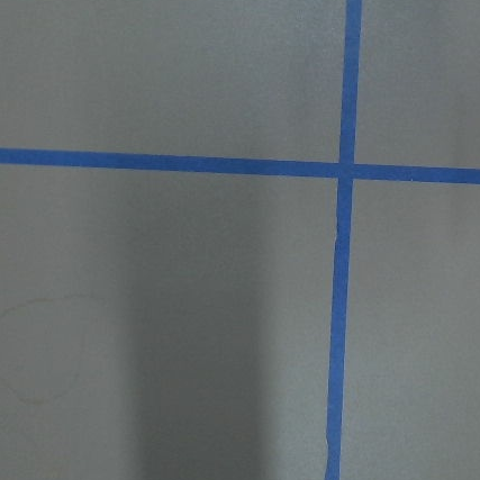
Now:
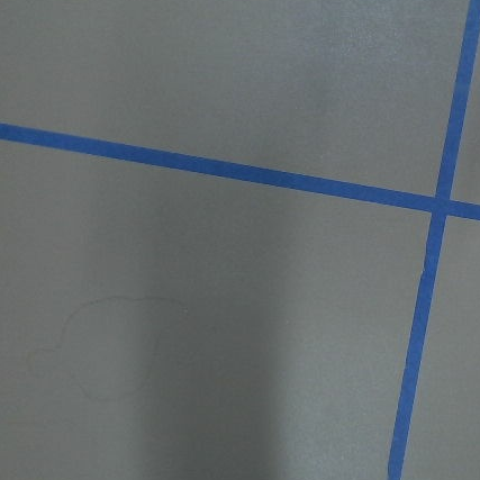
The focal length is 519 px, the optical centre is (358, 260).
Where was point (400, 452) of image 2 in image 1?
[337, 420]
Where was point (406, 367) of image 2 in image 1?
[332, 334]
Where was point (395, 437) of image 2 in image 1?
[330, 406]
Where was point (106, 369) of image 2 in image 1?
[36, 370]
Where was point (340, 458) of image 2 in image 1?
[277, 432]
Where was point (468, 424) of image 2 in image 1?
[401, 384]
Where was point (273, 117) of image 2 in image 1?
[169, 103]
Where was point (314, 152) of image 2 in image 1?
[213, 132]
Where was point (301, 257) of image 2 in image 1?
[214, 238]
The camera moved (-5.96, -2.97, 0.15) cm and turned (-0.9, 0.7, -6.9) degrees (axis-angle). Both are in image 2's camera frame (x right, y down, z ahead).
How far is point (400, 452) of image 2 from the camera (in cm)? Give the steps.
Match in image 1: (337, 420)
Lens distortion: small
With the camera's turn undone = (337, 420) rotated by (0.9, -0.7, 6.9) degrees = (312, 407)
Parallax in x = 312 − 400 = -88 px
Pixels from centre = 312 − 358 = -46 px
Depth = (focal length × move right − pixels from centre × move ahead) ÷ parallax = (519 × (-5.96) − (-46) × 0.15) ÷ (-88) = (-3093.24 − (-6.9)) ÷ (-88) = -3086.34 ÷ (-88) = 35.1 cm
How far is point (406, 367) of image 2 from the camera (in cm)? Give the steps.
Match in image 1: (332, 334)
Lens distortion: small
With the camera's turn undone = (332, 334) rotated by (0.9, -0.7, 6.9) degrees = (318, 322)
Parallax in x = 318 − 406 = -88 px
Pixels from centre = 318 − 358 = -40 px
Depth = (focal length × move right − pixels from centre × move ahead) ÷ parallax = (519 × (-5.96) − (-40) × 0.15) ÷ (-88) = (-3093.24 − (-6)) ÷ (-88) = -3087.24 ÷ (-88) = 35.1 cm
